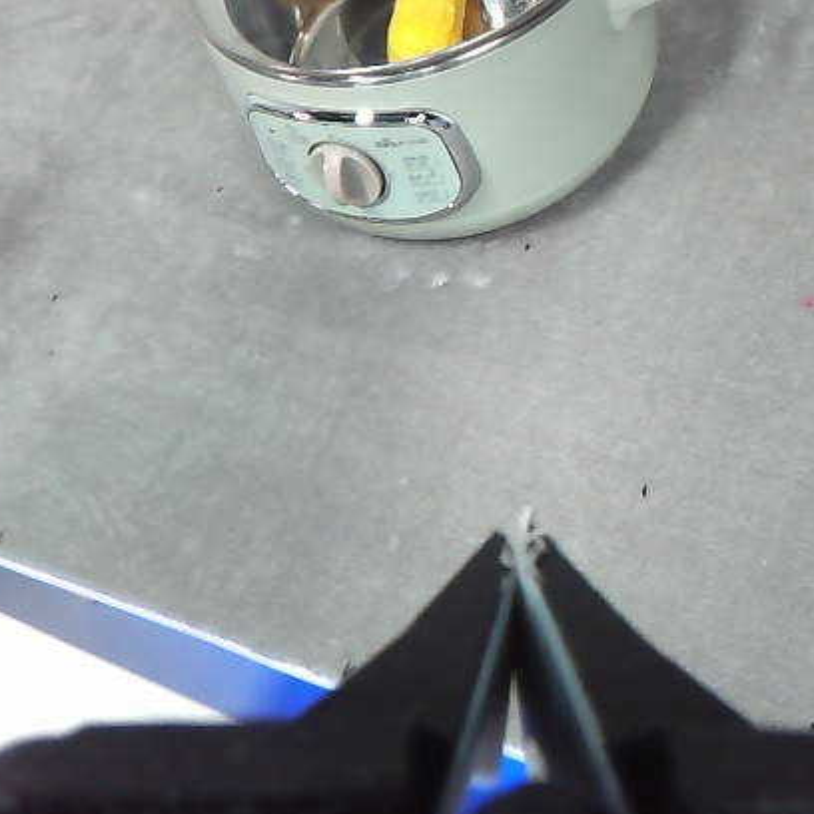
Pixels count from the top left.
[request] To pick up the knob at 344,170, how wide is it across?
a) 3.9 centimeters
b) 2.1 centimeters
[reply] a) 3.9 centimeters
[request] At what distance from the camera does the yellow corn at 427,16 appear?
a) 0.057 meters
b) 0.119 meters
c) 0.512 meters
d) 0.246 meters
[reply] c) 0.512 meters
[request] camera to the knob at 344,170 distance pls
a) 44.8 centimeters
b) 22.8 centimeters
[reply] a) 44.8 centimeters
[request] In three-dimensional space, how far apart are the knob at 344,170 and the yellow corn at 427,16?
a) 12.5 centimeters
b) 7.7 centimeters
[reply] a) 12.5 centimeters
